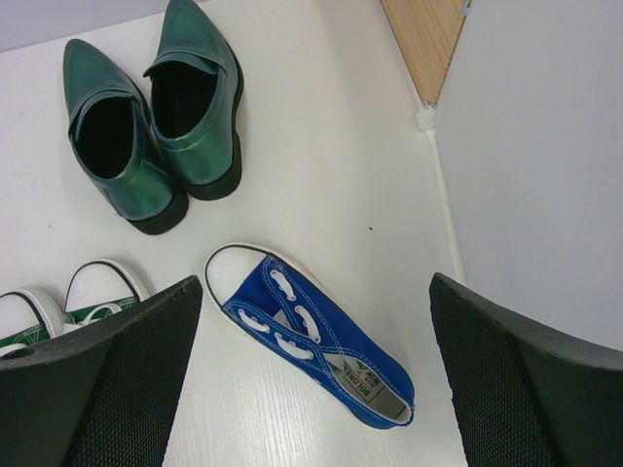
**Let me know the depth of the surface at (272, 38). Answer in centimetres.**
54.0 cm.

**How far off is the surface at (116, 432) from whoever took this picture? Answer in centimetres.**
8.8 cm.

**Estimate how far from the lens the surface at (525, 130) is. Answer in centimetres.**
26.8 cm.

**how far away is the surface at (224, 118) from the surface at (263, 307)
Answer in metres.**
0.214 m.

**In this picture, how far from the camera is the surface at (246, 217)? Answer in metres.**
0.454 m.

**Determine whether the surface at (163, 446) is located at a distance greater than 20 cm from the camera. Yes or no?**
No.

